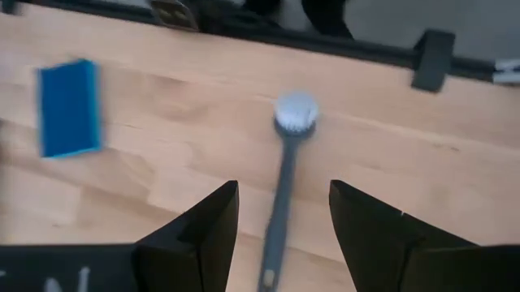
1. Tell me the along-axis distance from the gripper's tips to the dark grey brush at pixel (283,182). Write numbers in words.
One hundred seventeen millimetres.
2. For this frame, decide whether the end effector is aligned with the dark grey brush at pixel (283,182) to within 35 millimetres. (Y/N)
N.
